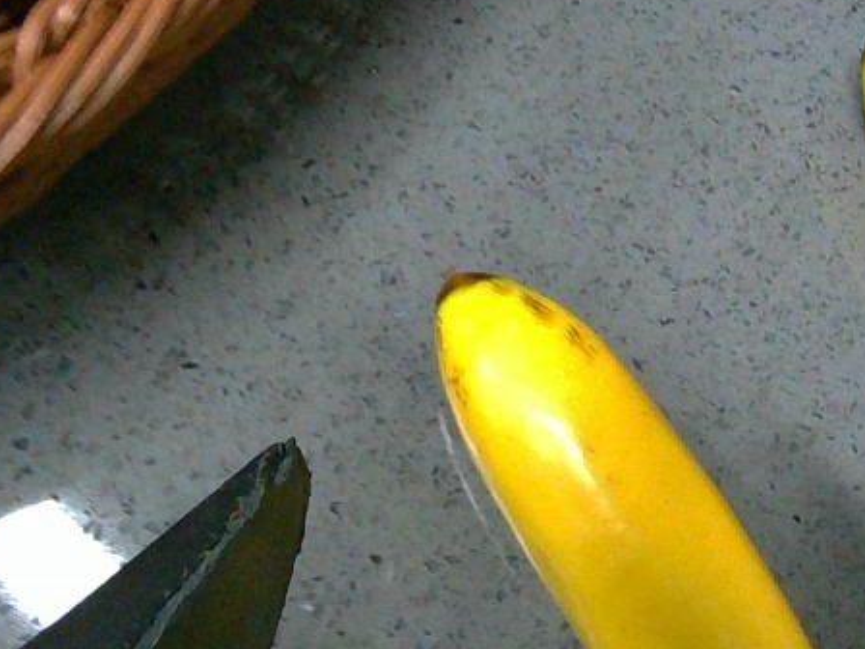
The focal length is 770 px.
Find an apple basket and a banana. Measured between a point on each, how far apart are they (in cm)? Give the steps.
Apple basket: pixel (58, 66), depth: about 12.8 cm
Banana: pixel (634, 541), depth: about 13.7 cm
Gap in the image plane: about 12.7 cm
Depth gap = 13.7 - 12.8 = 0.9 cm
Total distance = sqrt(gap in the image plane^2 + depth gap^2) = sqrt(12.7^2 + 0.9^2) = 12.7 cm
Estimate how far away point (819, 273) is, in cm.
20.5
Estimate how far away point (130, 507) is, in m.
0.158
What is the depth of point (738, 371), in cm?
19.1
